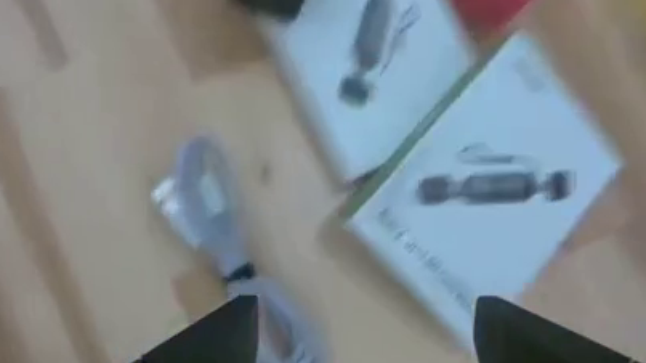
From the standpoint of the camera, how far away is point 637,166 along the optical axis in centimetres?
28.2

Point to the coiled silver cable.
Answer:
(230, 278)

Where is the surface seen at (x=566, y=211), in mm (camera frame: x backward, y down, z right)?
(-238, 14, 111)

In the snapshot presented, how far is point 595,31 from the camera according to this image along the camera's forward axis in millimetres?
296

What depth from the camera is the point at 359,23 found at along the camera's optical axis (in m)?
0.242

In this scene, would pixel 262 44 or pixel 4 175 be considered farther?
pixel 262 44

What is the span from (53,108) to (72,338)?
95mm

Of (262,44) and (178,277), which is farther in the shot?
(262,44)

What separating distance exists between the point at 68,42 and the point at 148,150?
57 mm

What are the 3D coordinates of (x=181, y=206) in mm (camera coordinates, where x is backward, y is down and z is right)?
(-200, 10, -54)

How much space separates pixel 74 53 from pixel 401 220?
0.156 meters

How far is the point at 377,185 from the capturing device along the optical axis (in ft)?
0.707

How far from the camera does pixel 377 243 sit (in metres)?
0.210

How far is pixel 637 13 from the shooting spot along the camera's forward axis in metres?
0.306

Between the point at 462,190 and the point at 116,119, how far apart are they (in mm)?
150

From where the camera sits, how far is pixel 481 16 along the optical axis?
268 millimetres

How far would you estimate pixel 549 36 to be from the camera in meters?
0.288

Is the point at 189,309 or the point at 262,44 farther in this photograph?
the point at 262,44
